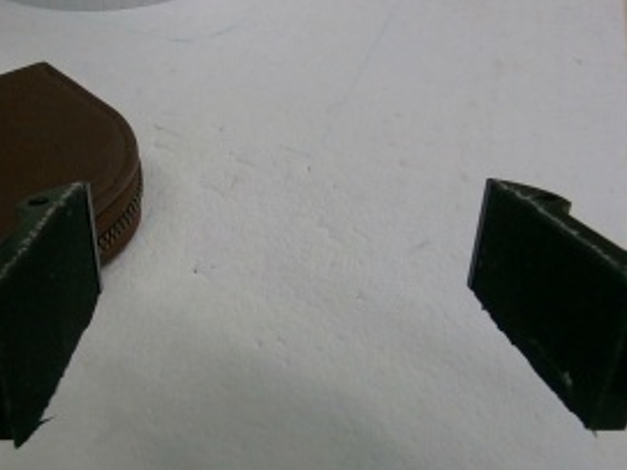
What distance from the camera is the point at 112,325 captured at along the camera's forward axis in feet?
0.47

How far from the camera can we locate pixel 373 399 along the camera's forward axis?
0.14 m

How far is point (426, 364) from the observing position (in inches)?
5.88

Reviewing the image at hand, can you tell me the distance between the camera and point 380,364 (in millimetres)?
147

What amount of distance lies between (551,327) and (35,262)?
85 millimetres

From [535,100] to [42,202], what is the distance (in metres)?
0.23

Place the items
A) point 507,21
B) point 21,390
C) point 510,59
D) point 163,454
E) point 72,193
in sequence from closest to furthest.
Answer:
point 21,390 < point 72,193 < point 163,454 < point 510,59 < point 507,21

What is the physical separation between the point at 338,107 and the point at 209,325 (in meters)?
0.12

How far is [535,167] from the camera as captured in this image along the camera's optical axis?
217 mm

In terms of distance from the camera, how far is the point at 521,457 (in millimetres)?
136

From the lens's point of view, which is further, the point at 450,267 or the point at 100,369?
the point at 450,267

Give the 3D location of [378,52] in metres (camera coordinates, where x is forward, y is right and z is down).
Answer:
(0.263, 0.032, -0.093)

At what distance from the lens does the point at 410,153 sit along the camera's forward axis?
212mm

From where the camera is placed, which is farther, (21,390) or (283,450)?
(283,450)

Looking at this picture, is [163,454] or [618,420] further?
[163,454]

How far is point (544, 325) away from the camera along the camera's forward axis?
9.2 cm

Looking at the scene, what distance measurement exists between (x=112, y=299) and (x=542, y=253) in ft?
0.38

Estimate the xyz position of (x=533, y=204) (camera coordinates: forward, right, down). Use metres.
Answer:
(0.095, 0.038, -0.005)

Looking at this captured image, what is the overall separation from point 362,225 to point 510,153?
3.16 inches

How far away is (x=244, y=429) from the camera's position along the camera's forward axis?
129 millimetres

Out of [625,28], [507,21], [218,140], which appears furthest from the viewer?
[625,28]

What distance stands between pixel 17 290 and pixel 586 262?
86 millimetres

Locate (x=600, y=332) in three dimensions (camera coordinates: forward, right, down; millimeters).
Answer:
(80, 42, 14)
